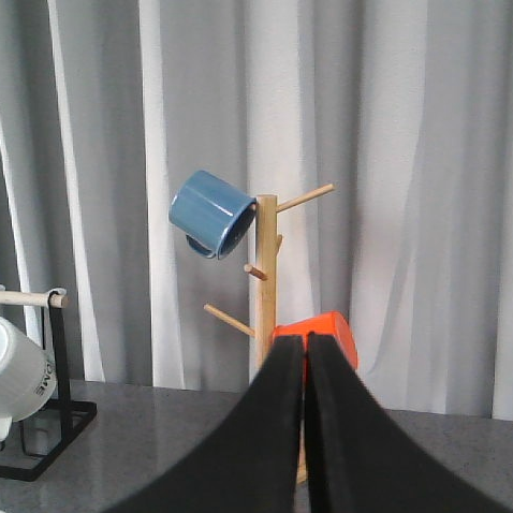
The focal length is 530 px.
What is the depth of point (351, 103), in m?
0.630
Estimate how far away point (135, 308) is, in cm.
76.0
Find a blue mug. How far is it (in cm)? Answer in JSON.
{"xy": [214, 211], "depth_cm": 54.0}
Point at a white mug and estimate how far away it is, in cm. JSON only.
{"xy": [9, 372], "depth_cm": 51.8}
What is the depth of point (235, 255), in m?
0.700
